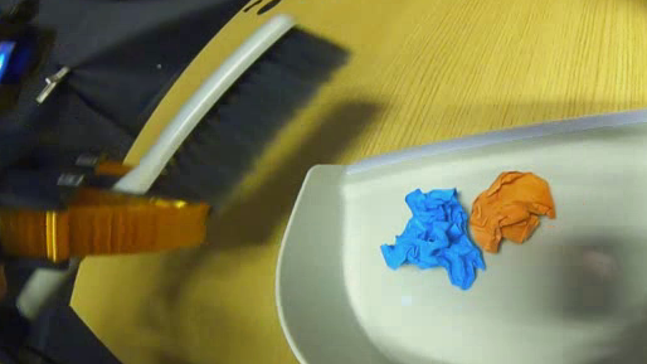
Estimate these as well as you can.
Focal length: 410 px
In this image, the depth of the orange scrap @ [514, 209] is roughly 6 in.
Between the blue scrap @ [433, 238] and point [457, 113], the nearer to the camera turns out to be the blue scrap @ [433, 238].
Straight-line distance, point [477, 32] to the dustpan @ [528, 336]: 11 in.
